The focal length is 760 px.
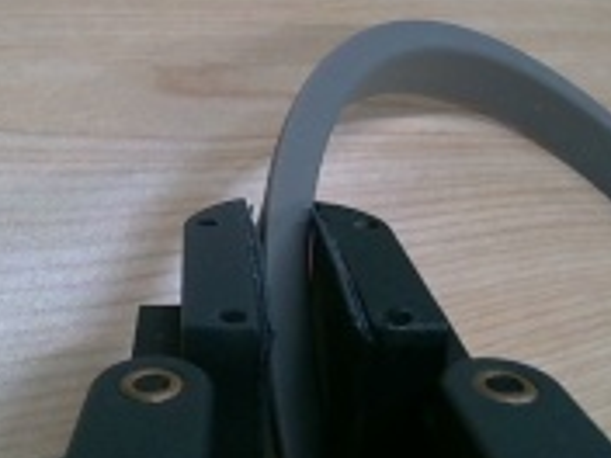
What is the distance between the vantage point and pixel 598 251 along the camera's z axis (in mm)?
216

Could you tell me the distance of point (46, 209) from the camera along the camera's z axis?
0.12 m

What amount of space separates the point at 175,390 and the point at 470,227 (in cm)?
13.0

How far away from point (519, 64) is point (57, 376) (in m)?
0.14

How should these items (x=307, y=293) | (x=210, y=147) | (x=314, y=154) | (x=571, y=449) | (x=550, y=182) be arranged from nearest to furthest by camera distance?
(x=571, y=449), (x=307, y=293), (x=314, y=154), (x=210, y=147), (x=550, y=182)

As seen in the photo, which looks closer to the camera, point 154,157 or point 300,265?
point 300,265

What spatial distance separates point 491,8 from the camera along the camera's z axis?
9.17 inches

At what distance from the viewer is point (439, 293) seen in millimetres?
173

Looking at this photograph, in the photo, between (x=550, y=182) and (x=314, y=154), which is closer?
(x=314, y=154)

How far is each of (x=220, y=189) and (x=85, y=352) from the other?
0.146 feet

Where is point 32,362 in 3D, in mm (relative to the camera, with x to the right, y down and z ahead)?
(-43, 21, 114)

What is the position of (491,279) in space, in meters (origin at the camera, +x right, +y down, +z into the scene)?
(0.043, 0.012, 0.185)

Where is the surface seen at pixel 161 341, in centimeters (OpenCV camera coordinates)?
(-1.7, 1.3, 8.6)

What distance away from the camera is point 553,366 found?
18.6 cm

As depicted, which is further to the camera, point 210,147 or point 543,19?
point 543,19

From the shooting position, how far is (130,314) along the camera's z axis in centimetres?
12.7

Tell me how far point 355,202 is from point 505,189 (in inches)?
2.08

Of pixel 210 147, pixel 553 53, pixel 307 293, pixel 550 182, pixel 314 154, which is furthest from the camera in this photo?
pixel 553 53

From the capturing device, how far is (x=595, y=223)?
22.0 cm

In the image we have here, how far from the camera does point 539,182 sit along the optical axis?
0.21 m

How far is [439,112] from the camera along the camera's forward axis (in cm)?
19.8

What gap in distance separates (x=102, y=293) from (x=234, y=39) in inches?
2.73

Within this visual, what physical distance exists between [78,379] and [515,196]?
0.422 feet
